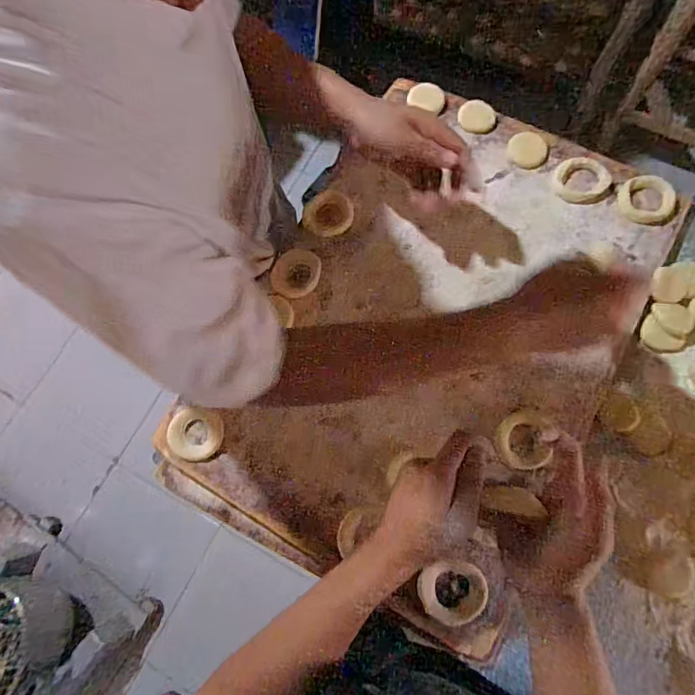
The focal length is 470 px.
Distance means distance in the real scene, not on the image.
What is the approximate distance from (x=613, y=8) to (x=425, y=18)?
567 millimetres

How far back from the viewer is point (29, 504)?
1.470m

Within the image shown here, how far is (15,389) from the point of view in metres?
1.603

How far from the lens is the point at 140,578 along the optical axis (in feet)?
4.642

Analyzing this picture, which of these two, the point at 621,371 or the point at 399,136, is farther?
the point at 621,371

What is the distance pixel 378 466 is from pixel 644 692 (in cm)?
33.8

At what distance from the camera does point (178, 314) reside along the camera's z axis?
1.091 ft

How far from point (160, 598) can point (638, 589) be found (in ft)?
4.396

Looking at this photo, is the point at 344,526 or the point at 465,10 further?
the point at 465,10

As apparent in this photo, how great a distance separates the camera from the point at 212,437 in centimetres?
54.2

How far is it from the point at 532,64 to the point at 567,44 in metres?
0.115

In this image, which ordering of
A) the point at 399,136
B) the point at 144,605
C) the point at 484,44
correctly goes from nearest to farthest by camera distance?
the point at 399,136 → the point at 144,605 → the point at 484,44

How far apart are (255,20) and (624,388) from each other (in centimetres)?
97.1

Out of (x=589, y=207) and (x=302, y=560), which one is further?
(x=589, y=207)

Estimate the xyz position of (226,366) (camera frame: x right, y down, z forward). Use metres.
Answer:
(-0.096, 0.015, 0.371)

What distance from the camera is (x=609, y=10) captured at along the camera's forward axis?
4.317 ft

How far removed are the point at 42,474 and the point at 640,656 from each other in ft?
5.417

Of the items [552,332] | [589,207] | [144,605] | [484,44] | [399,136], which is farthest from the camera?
[484,44]

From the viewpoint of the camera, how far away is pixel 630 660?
18.62 inches

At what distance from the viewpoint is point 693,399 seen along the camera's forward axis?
539 millimetres

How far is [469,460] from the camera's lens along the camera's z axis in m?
0.404

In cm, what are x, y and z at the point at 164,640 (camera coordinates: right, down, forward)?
(-53.0, 84.7, 135.7)

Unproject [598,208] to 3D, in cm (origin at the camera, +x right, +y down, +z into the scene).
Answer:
(32.7, -18.1, 61.0)
